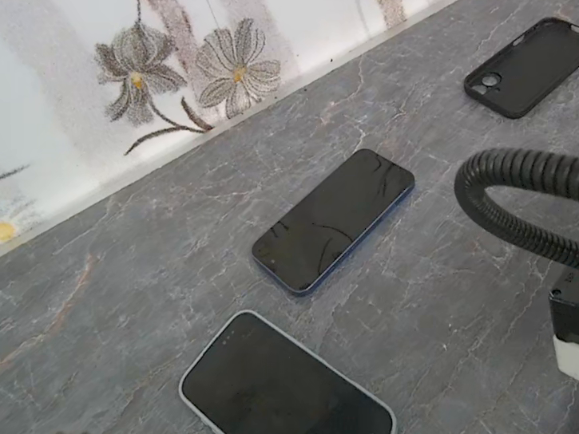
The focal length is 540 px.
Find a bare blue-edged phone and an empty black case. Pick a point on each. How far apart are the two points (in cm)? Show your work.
Bare blue-edged phone: pixel (332, 220), depth ~ 46.3 cm
Empty black case: pixel (532, 67), depth ~ 55.9 cm
Gap across the image ~ 24.6 cm
Depth gap = 55.9 - 46.3 = 9.6 cm
Distance = sqrt(gap across the image**2 + depth gap**2) = sqrt(24.6**2 + 9.6**2) = 26.4 cm
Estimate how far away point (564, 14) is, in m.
0.62
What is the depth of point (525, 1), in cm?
65.1
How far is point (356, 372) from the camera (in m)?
0.38
